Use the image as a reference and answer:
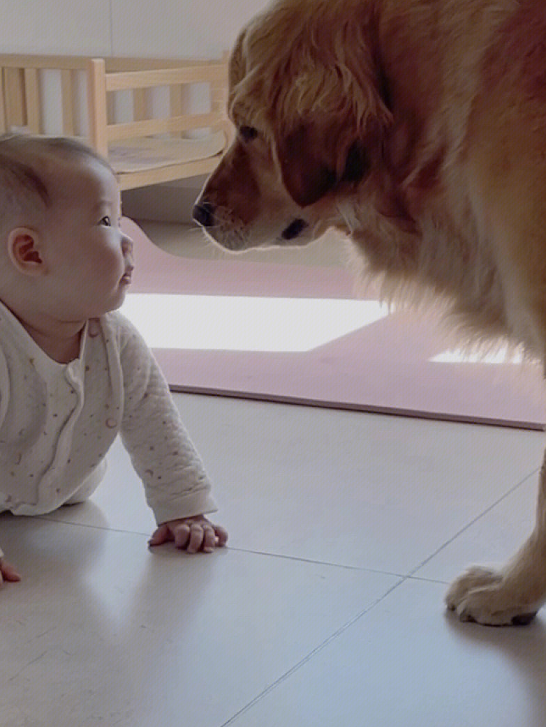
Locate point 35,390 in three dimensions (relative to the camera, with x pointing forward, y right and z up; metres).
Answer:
(1.51, -0.28, -0.03)

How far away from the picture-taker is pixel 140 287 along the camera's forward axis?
3.03 m

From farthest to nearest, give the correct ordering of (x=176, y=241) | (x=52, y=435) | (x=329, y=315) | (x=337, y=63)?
1. (x=176, y=241)
2. (x=329, y=315)
3. (x=52, y=435)
4. (x=337, y=63)

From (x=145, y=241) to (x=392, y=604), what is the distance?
7.18ft

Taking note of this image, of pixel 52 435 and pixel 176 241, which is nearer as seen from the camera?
pixel 52 435

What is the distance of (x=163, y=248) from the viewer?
3.88 meters

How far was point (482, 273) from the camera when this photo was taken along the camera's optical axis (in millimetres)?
1344

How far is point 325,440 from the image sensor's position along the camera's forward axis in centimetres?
194

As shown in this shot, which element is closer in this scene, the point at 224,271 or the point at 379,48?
the point at 379,48

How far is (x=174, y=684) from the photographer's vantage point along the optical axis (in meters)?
1.21

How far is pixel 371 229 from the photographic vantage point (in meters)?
1.41

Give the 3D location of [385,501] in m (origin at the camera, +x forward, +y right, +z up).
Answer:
(1.68, 0.15, -0.18)

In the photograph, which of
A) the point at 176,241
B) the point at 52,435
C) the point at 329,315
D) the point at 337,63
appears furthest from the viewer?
the point at 176,241

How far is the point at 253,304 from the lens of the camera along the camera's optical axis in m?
2.87

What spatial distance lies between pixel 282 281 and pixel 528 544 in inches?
71.6

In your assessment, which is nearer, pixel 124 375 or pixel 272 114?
pixel 272 114

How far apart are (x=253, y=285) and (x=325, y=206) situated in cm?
168

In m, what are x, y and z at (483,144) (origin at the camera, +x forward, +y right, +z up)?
(1.23, 0.20, 0.21)

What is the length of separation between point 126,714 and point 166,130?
2.94 m

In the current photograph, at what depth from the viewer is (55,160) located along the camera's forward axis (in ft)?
4.82

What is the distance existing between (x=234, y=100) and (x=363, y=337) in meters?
1.22

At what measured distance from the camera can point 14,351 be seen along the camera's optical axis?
1.50 metres

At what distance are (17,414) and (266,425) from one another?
1.90 feet
